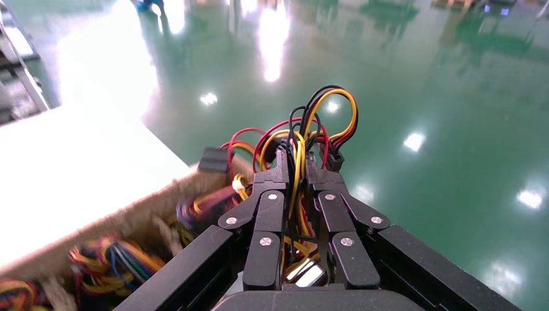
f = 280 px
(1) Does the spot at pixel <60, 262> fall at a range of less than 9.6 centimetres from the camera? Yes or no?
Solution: No
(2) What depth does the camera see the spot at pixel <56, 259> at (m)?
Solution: About 0.23 metres
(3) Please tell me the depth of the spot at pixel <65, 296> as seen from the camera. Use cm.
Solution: About 23 centimetres
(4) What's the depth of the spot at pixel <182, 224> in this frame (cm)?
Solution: About 27 centimetres
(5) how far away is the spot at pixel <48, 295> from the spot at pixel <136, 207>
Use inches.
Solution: About 4 inches
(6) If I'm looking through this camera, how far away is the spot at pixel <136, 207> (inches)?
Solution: About 11 inches
